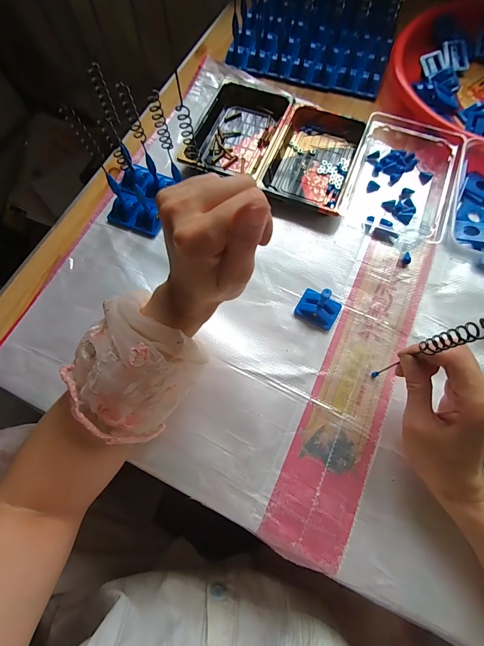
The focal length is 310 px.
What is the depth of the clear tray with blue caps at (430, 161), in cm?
38.5
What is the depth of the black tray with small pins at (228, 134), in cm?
42.6
